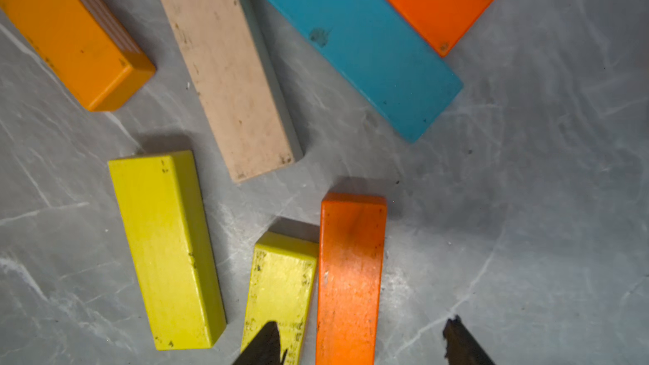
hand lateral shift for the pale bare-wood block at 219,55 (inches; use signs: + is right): -2.3
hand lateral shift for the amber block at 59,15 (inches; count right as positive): -4.9
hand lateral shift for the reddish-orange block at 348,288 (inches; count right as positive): -0.3
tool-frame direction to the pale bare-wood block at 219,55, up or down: up
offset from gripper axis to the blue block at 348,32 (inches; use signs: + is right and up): (-0.3, 3.4)
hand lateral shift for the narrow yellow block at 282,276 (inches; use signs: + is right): -1.5
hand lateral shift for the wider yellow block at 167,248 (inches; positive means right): -3.6
